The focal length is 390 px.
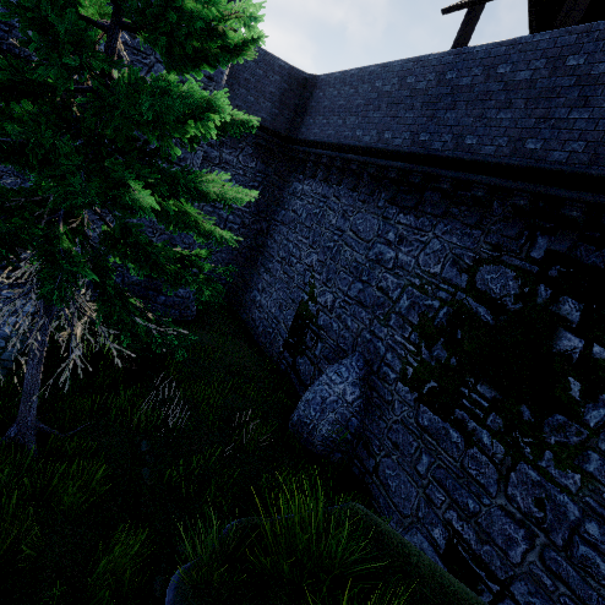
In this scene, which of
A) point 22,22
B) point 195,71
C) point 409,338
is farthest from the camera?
point 409,338

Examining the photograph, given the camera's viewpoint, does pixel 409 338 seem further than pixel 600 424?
Yes

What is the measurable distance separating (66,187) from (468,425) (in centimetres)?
775

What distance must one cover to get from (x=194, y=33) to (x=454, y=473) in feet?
27.9

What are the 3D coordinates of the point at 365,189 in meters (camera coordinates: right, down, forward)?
(1.91, -3.46, 11.87)

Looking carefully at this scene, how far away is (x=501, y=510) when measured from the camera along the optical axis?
702 centimetres

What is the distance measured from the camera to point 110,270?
5946mm

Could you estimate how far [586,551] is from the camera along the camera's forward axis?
233 inches

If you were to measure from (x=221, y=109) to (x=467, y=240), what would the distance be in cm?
636

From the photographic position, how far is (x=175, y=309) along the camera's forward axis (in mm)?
14281

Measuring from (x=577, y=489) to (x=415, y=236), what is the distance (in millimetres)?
6118

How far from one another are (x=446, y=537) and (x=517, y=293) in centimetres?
494

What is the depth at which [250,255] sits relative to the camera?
18324 millimetres

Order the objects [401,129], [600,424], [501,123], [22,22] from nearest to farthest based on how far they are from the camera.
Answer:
[22,22] → [600,424] → [501,123] → [401,129]

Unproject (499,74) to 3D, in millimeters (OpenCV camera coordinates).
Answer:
(4127, -4816, 8189)

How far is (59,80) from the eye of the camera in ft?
14.3

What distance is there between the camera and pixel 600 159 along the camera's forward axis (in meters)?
6.26

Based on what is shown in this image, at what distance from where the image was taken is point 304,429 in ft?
34.1

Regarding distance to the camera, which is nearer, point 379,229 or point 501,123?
point 501,123

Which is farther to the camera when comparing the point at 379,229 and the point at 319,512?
the point at 379,229

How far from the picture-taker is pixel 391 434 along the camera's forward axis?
944cm

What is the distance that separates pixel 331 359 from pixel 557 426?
6.39 m

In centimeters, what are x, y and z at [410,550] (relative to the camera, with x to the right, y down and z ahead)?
(138, 315, 507)
